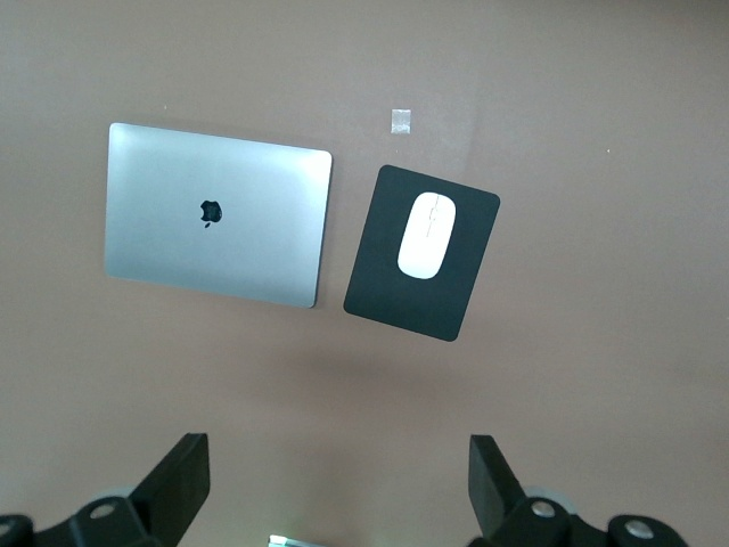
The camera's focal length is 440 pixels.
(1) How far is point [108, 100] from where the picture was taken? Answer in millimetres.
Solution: 585 mm
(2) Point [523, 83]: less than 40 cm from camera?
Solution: No
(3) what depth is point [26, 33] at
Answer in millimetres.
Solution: 579 mm
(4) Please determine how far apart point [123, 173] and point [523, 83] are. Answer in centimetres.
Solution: 53.1 cm
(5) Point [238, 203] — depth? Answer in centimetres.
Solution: 58.1 cm
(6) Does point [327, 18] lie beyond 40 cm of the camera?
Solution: Yes
